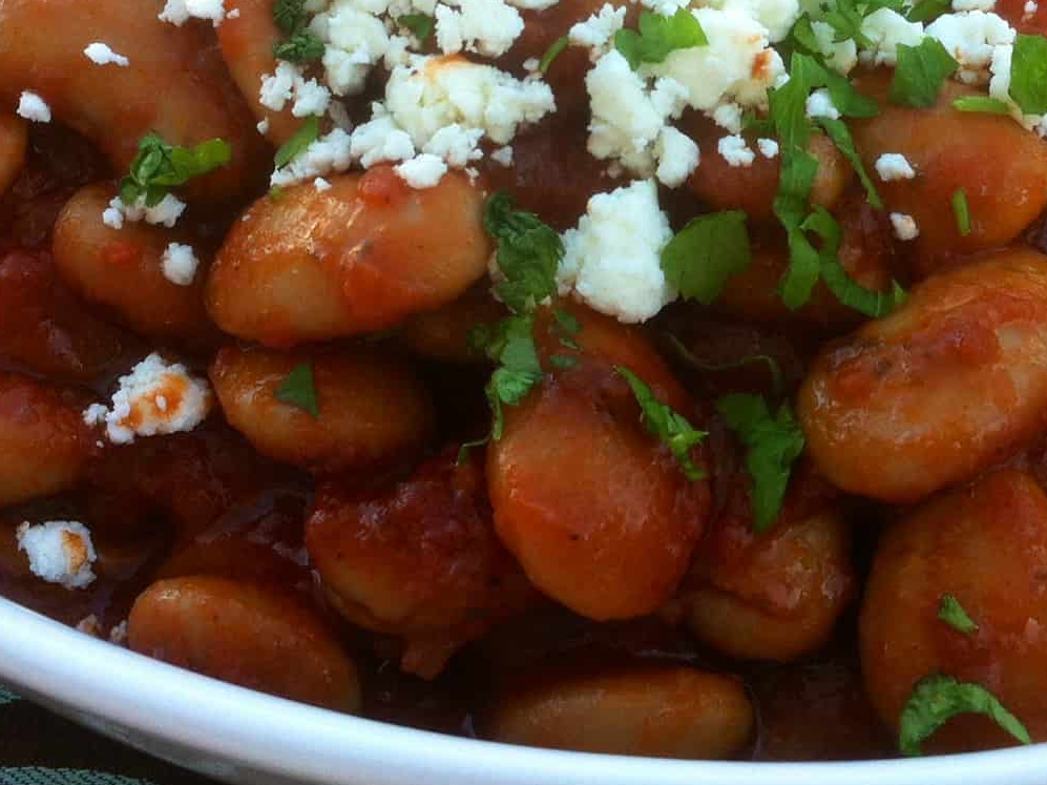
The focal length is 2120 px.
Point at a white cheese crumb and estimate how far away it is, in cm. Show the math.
Position in the image: (618, 253)
Endpoints: (609, 315), (628, 184)
Size in pixels = sqrt((628 - 609)**2 + (315 - 184)**2) = 132 px
Physical size ~ 1.2 cm
Depth = focal length * physical size / size in pixels = 2120 * 1.2 / 132 = 19.3 cm
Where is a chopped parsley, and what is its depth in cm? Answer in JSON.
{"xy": [949, 705], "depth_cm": 17.5}
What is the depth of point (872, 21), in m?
0.197
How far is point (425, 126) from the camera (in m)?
0.187
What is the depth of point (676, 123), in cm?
19.2
